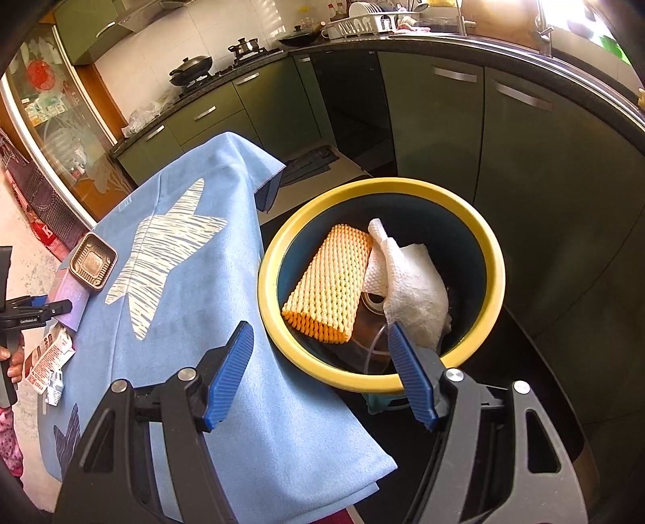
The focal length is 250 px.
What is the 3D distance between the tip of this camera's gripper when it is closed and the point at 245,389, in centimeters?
6.3

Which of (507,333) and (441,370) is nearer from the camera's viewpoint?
(441,370)

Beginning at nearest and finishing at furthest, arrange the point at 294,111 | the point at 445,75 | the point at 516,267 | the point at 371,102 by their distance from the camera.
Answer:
the point at 445,75 < the point at 516,267 < the point at 371,102 < the point at 294,111

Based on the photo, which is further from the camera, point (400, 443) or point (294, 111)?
point (294, 111)

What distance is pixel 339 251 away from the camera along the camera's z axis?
274 millimetres

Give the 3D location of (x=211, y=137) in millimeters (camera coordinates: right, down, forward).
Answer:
(-719, -806, 1337)

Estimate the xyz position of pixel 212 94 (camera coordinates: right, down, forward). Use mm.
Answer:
(-674, -1020, 1145)

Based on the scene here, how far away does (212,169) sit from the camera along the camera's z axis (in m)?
0.312

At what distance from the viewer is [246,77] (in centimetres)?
115.1

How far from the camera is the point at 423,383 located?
0.072m

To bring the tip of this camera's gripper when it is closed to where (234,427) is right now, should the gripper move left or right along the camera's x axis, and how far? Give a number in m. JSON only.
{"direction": "left", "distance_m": 0.054}

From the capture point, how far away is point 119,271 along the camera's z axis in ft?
0.853

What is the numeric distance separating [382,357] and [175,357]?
196 millimetres

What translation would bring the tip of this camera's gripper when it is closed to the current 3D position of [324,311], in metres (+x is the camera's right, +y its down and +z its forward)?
(0.000, 0.007, 0.093)

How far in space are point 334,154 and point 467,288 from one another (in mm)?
1542

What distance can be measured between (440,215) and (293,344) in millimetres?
208

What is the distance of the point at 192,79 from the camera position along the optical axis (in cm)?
113.3

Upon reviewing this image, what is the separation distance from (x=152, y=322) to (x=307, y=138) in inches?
66.51

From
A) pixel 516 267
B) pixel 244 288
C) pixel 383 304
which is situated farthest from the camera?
pixel 516 267

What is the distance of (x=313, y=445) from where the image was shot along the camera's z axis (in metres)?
0.131

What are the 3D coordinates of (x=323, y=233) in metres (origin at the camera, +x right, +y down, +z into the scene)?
(0.001, -0.036, 0.306)

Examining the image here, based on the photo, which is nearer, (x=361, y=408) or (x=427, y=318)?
(x=427, y=318)

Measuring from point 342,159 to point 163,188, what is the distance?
134.1cm

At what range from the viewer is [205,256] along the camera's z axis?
0.701ft

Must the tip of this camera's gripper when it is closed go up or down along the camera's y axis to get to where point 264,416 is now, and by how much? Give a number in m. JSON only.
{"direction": "down", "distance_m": 0.052}

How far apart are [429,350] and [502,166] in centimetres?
58.5

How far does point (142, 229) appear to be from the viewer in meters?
0.295
